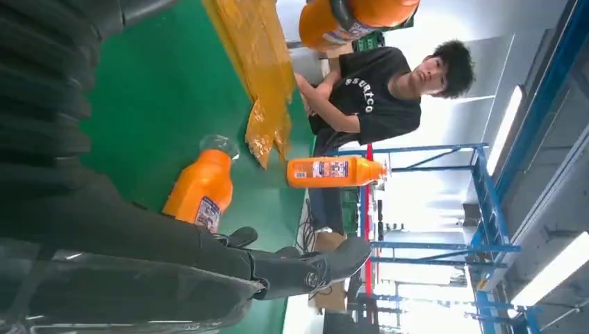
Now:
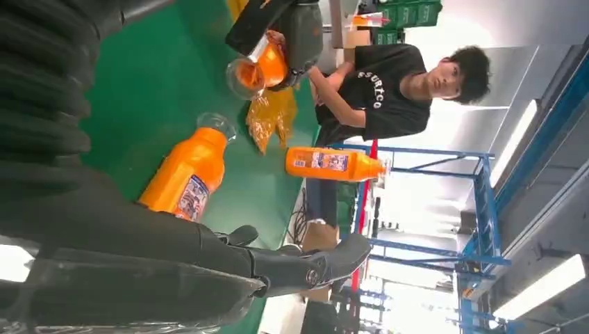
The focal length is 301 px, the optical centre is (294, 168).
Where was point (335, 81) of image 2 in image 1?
[324, 90]
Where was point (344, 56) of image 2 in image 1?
[329, 65]
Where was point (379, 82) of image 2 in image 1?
[367, 86]
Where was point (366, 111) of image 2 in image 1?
[359, 116]
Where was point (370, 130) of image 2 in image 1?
[365, 134]
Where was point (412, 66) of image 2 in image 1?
[396, 67]
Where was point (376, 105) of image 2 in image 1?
[367, 109]
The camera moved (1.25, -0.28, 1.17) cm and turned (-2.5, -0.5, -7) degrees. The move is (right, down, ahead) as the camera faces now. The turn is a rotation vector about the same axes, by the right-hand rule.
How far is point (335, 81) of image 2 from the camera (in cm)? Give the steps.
Same point in image 1: (324, 90)
Lens distortion: small
Without the rotation = (324, 90) rotated by (2.5, 0.5, 7) degrees = (337, 80)
Shift in x = 337 - 335 = 2 px, too small to triangulate
Depth ≈ 147.5 cm
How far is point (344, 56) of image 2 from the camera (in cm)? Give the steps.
Same point in image 1: (329, 65)
Lens distortion: small
Without the rotation = (329, 65) rotated by (2.5, 0.5, 7) degrees = (346, 55)
Shift in x = 346 - 344 = 2 px, too small to triangulate
Depth ≈ 155.8 cm
